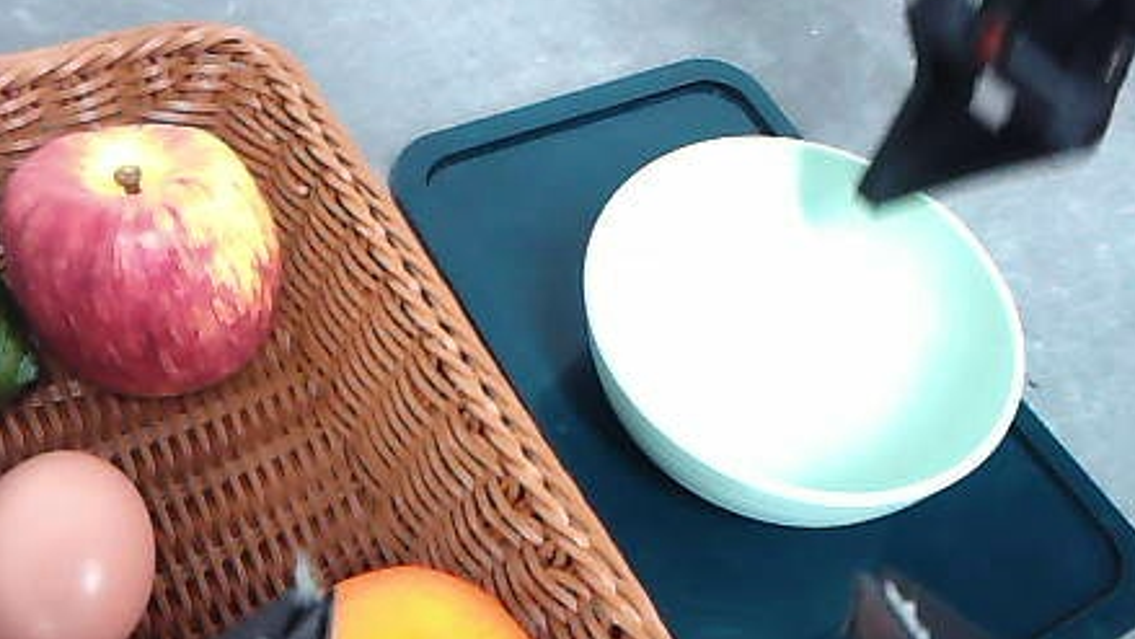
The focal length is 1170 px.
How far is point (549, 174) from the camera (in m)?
0.450
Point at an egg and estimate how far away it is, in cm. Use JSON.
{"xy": [63, 549], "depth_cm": 28.6}
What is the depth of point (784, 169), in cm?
41.0
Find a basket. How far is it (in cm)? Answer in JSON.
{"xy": [373, 441], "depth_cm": 34.9}
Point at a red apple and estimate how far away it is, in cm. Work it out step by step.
Location: (138, 226)
Edges: (139, 125), (139, 394)
Apparent span = 394 - 125 = 269 px
Real span: about 7.6 cm
Depth = focal length * real span / apparent span = 1170 * 7.6 / 269 = 33.1 cm
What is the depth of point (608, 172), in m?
0.457
